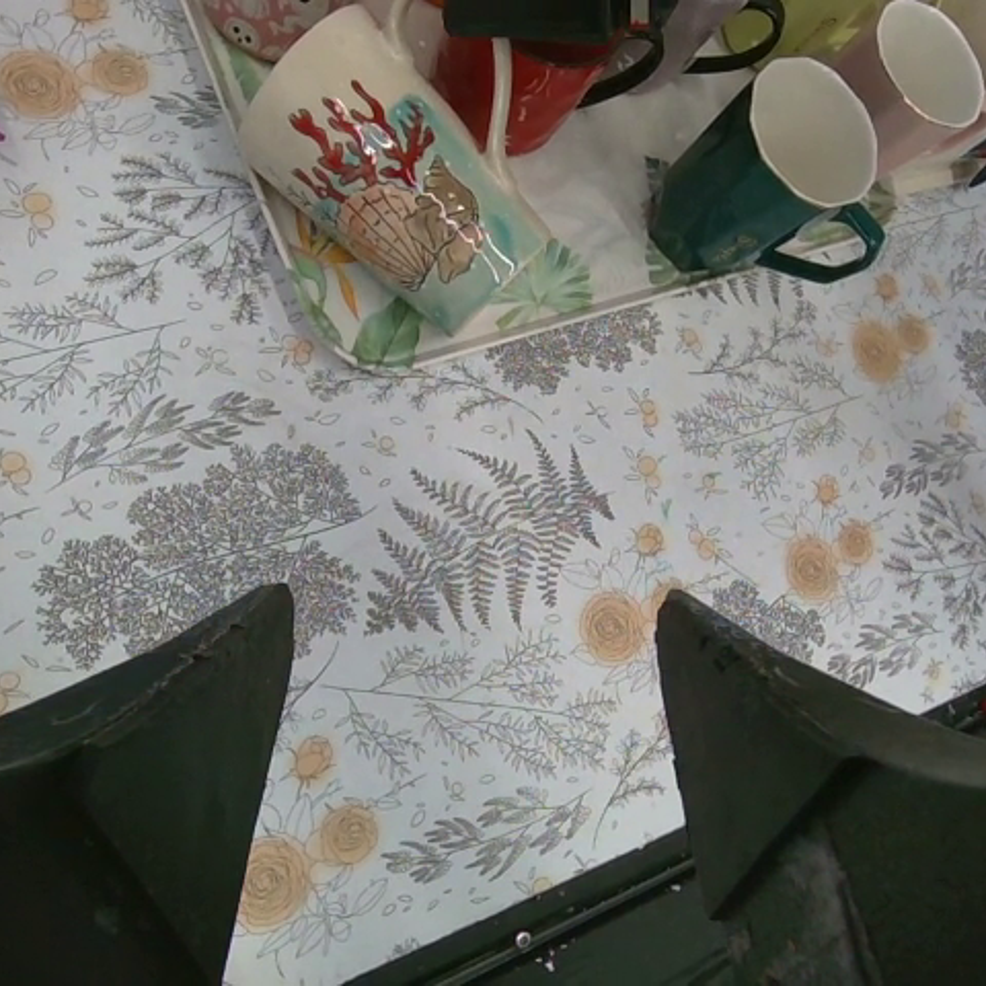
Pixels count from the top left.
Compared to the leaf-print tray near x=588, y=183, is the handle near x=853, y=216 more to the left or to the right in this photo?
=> Right
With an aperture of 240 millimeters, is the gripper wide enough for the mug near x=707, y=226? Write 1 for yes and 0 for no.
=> 1
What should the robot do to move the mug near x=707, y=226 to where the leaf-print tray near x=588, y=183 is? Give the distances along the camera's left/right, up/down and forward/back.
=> 62 millimeters left, 41 millimeters up and 41 millimeters forward
